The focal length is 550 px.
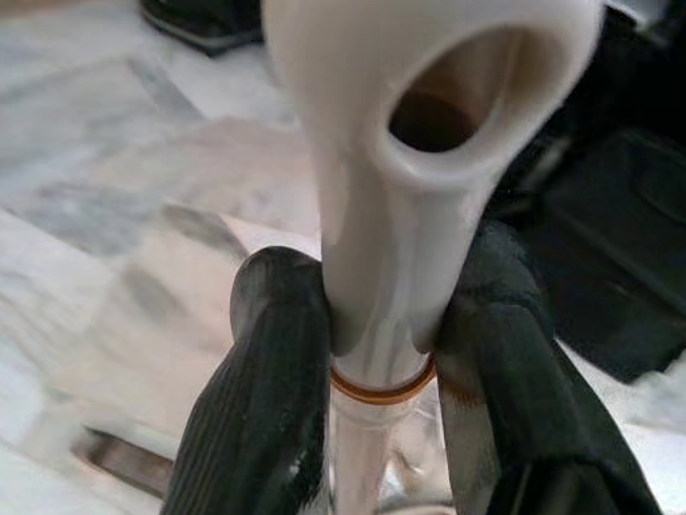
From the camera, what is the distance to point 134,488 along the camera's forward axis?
2.457ft

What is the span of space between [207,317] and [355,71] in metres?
0.904

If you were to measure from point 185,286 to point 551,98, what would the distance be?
0.941 metres

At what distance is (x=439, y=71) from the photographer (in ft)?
0.251

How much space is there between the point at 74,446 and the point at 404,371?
2.657 ft

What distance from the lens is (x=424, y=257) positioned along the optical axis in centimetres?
7.2

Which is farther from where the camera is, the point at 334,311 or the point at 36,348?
the point at 36,348

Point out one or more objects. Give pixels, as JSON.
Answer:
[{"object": "white broom handle", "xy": [411, 134]}]

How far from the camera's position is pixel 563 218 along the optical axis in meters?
0.954

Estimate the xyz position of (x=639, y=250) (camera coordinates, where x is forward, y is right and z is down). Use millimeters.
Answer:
(945, 514, -12)

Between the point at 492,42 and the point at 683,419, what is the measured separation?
120.8cm

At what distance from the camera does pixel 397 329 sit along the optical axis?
87mm

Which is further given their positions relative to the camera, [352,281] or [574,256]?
[574,256]

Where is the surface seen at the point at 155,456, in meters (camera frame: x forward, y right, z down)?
(0.757, -0.258, 0.275)

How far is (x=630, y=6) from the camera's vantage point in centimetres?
101.4

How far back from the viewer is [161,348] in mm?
883

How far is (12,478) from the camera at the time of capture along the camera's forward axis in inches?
28.63

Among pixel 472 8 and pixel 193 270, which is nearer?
pixel 472 8
